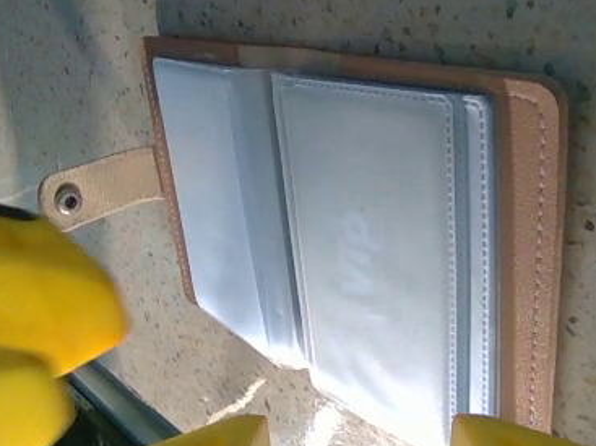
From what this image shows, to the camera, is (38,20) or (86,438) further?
(86,438)

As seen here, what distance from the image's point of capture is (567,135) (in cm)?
11.0

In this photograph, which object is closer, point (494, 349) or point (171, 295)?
point (494, 349)

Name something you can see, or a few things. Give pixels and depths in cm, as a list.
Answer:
- holder [366, 253]: 15.6 cm

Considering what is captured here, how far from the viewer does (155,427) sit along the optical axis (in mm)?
374

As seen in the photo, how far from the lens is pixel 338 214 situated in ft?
0.525

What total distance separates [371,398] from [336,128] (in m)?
0.076

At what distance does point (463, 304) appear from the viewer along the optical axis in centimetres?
13.6

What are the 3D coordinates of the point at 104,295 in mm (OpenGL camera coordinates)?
(-41, -15, -139)

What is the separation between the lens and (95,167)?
23.4cm

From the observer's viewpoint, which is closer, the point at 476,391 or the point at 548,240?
the point at 548,240

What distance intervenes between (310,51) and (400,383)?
0.289 ft

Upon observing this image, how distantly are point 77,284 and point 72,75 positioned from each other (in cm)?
18.6

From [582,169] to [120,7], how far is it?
0.602 feet

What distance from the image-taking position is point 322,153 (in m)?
0.155

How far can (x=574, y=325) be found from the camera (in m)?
0.128

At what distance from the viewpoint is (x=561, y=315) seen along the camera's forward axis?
130mm

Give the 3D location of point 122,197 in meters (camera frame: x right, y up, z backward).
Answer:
(-0.066, 0.010, -0.245)
